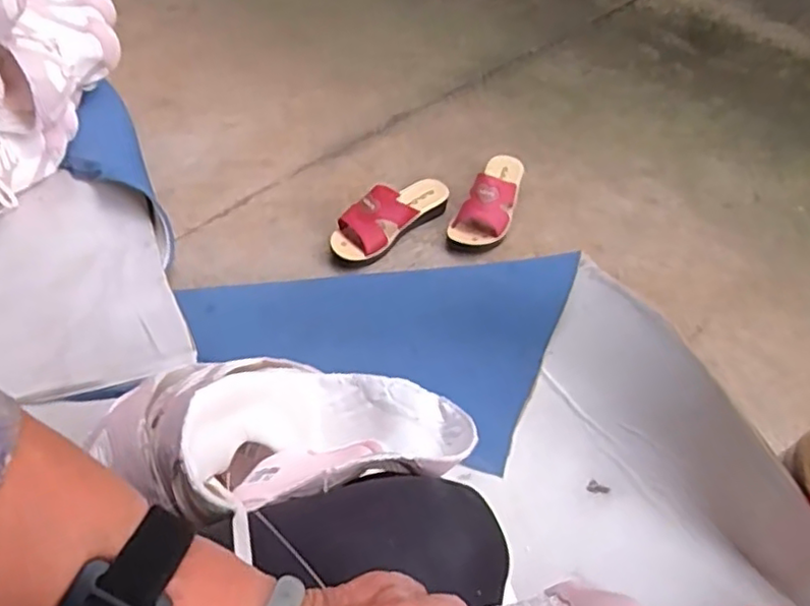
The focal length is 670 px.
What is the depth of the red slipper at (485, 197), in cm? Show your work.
Edge pixels: (517, 158), (463, 250)
Physical size across the view ≈ 17.6 cm
Size in the image = √((517 - 463)² + (250 - 158)²) = 107 px
Depth = focal length · physical size / size in the image = 670 · 17.6 / 107 = 110.2 cm
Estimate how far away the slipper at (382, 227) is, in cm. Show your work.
Edge pixels: (333, 255), (439, 180)
Physical size across the view ≈ 20.7 cm
Size in the image = √((439 - 333)² + (255 - 180)²) = 130 px
Depth = focal length · physical size / size in the image = 670 · 20.7 / 130 = 106.7 cm
